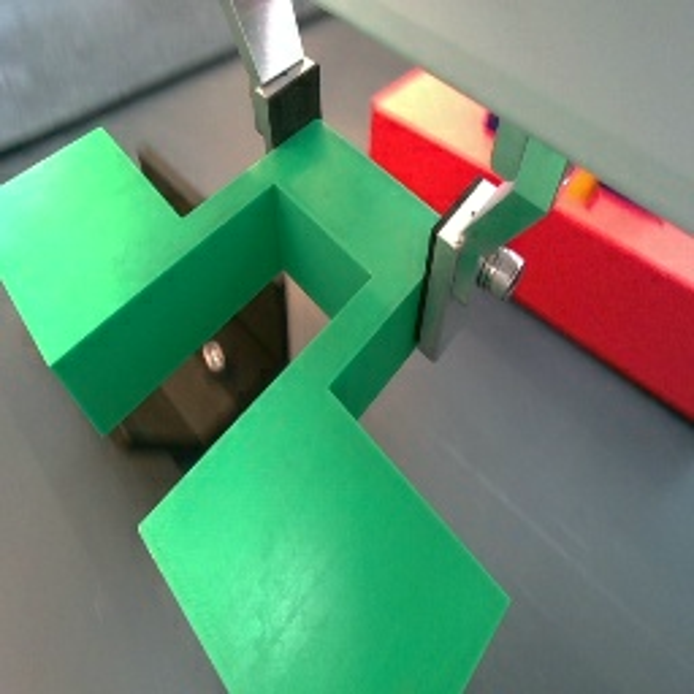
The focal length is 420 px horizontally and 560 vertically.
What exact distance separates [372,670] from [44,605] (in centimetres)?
15.0

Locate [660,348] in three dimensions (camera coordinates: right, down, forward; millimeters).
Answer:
(161, 1, 210)

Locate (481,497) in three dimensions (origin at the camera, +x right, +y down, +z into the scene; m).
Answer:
(0.065, 0.052, 0.193)

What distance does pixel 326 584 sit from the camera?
0.287ft

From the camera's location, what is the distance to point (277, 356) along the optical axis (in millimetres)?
220

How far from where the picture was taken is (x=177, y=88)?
38.8 cm

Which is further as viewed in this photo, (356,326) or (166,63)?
(166,63)

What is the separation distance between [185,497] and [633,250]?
214 millimetres

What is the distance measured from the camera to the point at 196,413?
0.203m

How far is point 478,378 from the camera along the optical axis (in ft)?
0.749

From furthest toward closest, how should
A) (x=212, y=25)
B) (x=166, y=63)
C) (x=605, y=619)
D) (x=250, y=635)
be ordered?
(x=212, y=25) → (x=166, y=63) → (x=605, y=619) → (x=250, y=635)

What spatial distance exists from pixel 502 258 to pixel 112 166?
130 mm

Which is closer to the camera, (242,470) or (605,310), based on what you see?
(242,470)

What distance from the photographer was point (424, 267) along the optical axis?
0.127m

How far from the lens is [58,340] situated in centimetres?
11.3

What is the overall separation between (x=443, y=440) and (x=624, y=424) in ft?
0.317

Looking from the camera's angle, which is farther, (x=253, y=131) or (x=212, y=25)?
(x=212, y=25)

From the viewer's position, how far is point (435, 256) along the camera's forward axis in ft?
0.381

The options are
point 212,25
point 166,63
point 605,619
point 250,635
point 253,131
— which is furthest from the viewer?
point 212,25

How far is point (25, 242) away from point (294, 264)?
0.085m

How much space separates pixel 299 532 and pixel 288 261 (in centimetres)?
8.6

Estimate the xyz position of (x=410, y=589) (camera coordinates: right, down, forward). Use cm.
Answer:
(1.5, 3.8, 8.7)

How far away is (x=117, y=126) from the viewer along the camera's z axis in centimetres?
34.9
